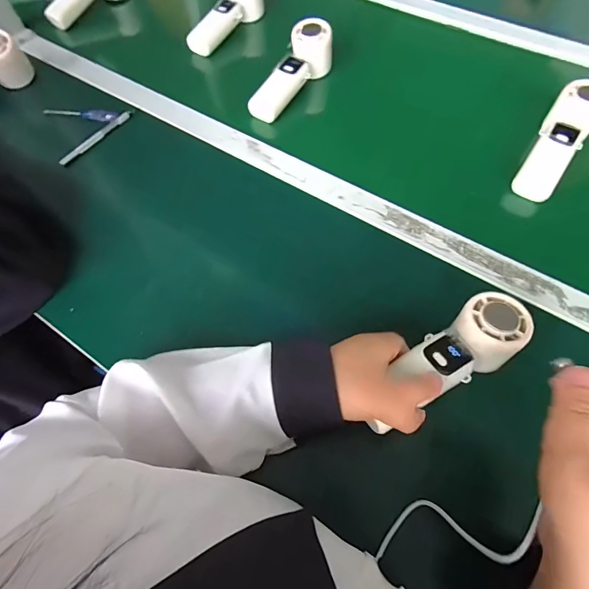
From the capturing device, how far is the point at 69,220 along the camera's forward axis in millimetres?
435

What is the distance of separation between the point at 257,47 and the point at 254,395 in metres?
0.67

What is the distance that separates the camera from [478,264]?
0.40 meters

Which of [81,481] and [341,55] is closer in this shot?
[81,481]

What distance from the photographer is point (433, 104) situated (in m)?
0.77

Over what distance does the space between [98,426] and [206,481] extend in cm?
9.6

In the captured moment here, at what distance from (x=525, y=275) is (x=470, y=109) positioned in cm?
51.6

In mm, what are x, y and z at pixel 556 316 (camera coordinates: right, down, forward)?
(264, 23, 366)

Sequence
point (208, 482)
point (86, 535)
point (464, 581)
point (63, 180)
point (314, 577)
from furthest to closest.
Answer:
point (63, 180), point (464, 581), point (208, 482), point (314, 577), point (86, 535)

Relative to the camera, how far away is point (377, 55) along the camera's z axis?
0.74m

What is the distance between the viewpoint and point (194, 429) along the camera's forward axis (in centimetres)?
26.1

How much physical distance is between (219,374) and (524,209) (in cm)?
41.7

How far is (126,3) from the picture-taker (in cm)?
70.8

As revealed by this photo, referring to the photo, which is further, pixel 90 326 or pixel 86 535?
pixel 90 326

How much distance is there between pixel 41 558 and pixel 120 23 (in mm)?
873

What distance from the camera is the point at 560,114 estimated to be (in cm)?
46.3

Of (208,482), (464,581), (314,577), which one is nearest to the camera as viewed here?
(314,577)

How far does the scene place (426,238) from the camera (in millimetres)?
414

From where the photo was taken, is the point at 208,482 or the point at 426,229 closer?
the point at 208,482

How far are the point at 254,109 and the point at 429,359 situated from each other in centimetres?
41.1

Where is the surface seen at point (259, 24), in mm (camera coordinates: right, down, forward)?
(-62, -476, 661)

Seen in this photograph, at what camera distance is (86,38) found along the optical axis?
690 mm

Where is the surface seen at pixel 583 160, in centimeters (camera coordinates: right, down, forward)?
(77.0, -35.6, 97.9)
